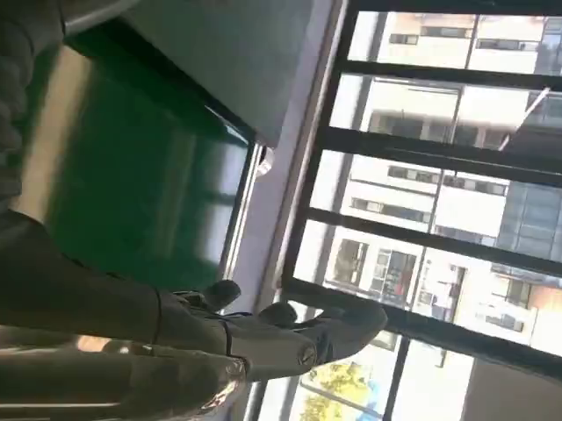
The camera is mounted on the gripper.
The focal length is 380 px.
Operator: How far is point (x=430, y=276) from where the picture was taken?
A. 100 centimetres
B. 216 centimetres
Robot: B
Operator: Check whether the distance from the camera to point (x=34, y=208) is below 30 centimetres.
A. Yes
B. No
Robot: B
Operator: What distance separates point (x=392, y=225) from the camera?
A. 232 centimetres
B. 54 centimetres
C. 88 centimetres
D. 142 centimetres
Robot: A
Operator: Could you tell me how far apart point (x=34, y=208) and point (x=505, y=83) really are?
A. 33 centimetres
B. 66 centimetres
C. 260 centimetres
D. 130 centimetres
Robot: C
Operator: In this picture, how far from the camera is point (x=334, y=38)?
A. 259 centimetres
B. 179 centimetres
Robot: A
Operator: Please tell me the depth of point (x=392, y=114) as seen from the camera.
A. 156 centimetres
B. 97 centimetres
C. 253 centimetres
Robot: C
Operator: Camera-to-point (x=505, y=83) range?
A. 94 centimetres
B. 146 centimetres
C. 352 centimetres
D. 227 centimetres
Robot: D
